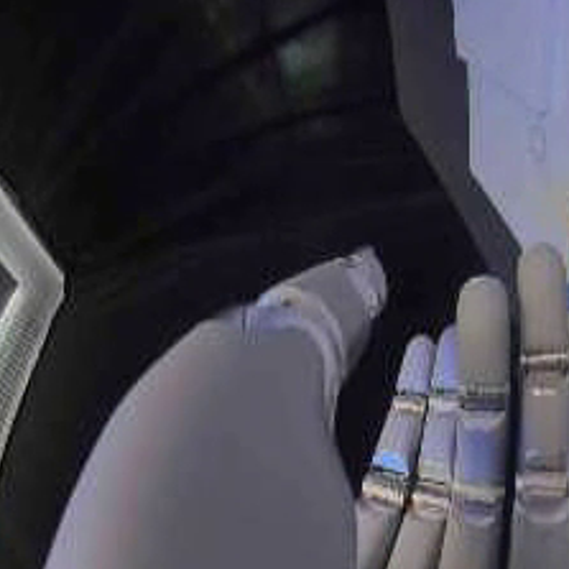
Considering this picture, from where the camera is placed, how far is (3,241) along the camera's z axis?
165.2 cm

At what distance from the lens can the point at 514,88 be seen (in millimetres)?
256

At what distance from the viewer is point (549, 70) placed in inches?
7.58

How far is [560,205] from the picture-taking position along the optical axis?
0.223 meters

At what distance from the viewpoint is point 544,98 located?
211 mm

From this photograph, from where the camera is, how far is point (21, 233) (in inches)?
70.87

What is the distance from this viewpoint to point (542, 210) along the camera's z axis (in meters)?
0.255
